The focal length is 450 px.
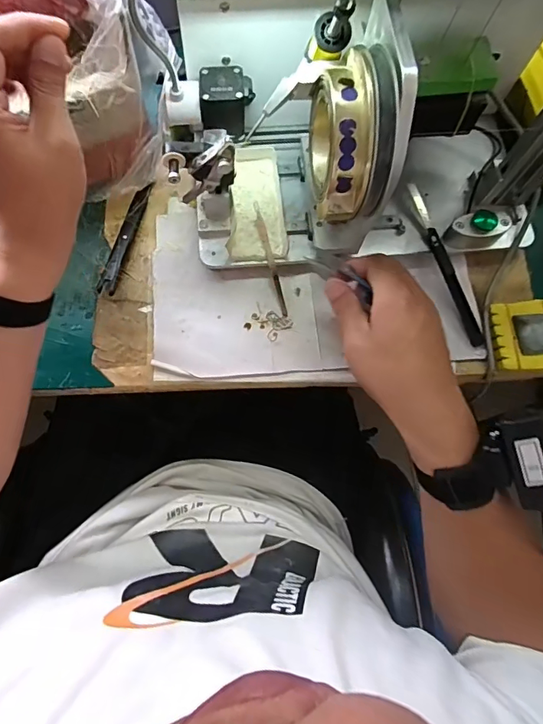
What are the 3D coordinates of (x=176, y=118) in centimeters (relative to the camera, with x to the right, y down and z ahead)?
(-9.3, -23.6, 41.6)

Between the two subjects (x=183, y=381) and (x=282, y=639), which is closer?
(x=282, y=639)

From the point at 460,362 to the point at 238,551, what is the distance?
0.921 feet

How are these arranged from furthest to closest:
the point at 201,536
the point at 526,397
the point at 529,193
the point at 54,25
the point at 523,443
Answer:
the point at 526,397 → the point at 529,193 → the point at 201,536 → the point at 523,443 → the point at 54,25

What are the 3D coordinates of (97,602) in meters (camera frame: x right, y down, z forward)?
(-0.123, 0.166, 0.316)

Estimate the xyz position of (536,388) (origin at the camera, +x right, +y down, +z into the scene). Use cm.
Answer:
(58.8, 5.6, 106.2)

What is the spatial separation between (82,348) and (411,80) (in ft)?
1.19

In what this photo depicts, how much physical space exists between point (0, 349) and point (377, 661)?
31.7 cm

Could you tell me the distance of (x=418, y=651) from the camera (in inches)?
11.78

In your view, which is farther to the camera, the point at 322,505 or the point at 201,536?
the point at 322,505

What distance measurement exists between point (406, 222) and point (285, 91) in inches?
7.80

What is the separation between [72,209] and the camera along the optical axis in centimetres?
29.6

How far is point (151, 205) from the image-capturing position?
1.591 feet

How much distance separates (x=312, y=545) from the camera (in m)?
0.44

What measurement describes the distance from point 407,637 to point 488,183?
16.26 inches

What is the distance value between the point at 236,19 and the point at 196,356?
30.8 cm

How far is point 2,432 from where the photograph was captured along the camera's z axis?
0.34 meters

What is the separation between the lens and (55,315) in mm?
441

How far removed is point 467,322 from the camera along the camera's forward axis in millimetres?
461

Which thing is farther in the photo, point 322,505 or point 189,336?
point 322,505

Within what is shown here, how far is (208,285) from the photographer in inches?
18.24

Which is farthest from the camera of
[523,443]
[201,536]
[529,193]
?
[529,193]

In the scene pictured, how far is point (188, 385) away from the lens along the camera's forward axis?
0.44 meters
